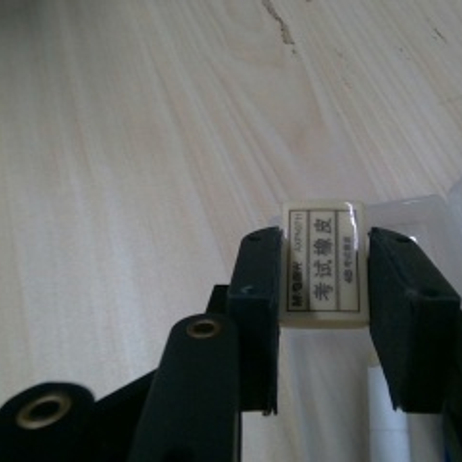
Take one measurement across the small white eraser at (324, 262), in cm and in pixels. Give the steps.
Actual size: about 2.9 cm
Edge pixels: (324, 201), (324, 326)
Apparent size = 326 - 201 = 125 px
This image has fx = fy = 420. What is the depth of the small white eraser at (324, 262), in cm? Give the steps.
Depth = focal length * actual size / apparent size = 420 * 2.9 / 125 = 9.7 cm
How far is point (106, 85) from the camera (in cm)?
22.2
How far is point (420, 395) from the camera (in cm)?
6.8
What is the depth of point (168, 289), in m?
0.17
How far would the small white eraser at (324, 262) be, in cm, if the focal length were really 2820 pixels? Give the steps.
Depth = focal length * actual size / apparent size = 2820 * 2.9 / 125 = 65.4 cm
